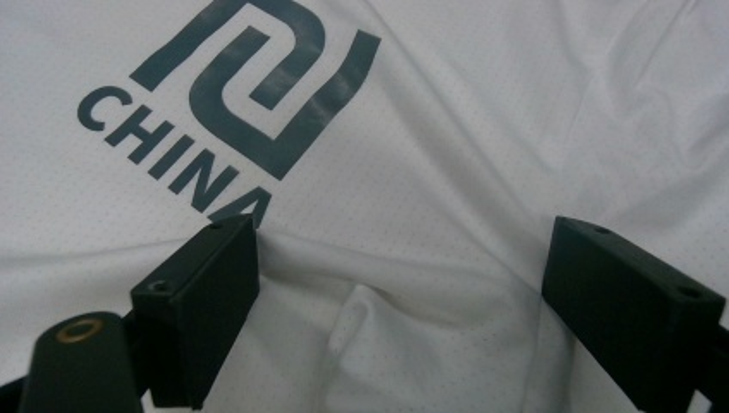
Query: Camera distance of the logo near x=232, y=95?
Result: It's about 5.2 in away.
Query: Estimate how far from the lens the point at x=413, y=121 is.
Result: 5.0 in, roughly.
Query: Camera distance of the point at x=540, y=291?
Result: Maybe 3.7 in.
